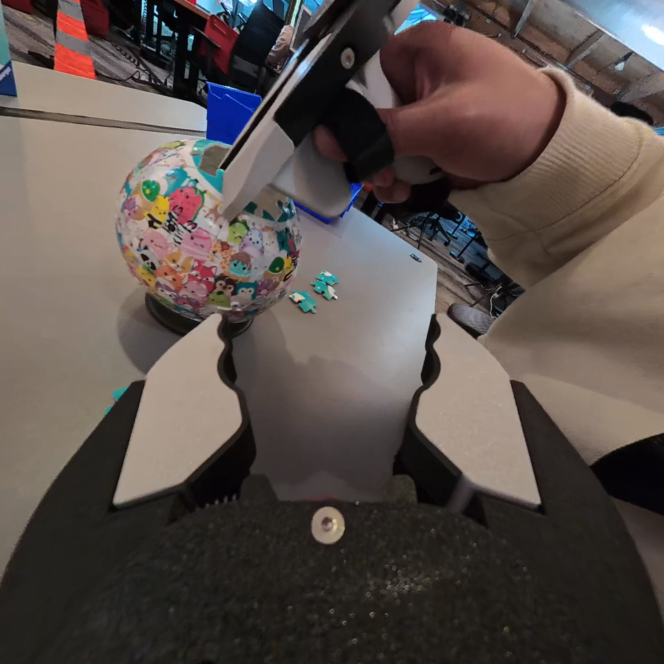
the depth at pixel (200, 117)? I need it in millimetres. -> 656 mm.
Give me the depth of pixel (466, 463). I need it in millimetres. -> 63 mm.
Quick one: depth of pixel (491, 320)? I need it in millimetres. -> 522 mm.
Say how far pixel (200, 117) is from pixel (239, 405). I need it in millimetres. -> 832 mm.
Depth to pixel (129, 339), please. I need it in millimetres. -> 202 mm.
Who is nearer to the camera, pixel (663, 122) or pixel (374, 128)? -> Pixel (374, 128).
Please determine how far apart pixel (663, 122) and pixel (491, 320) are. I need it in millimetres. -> 7201 mm.
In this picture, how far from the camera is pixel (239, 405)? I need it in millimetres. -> 77 mm.
